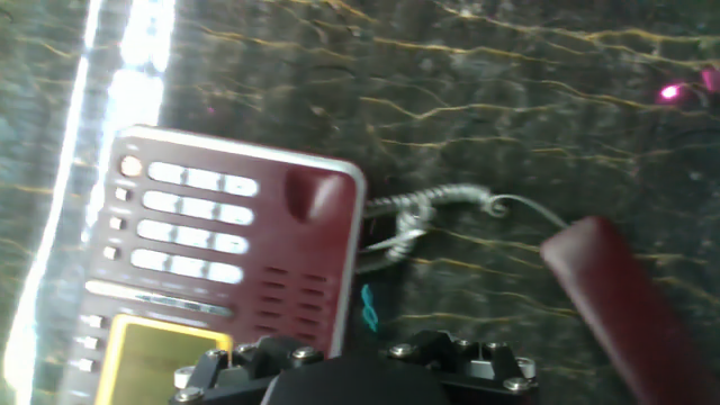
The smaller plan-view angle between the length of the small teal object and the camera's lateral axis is 76 degrees.
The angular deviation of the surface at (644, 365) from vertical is 87 degrees.
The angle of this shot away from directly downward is 5 degrees.
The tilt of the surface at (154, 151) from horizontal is 7 degrees.
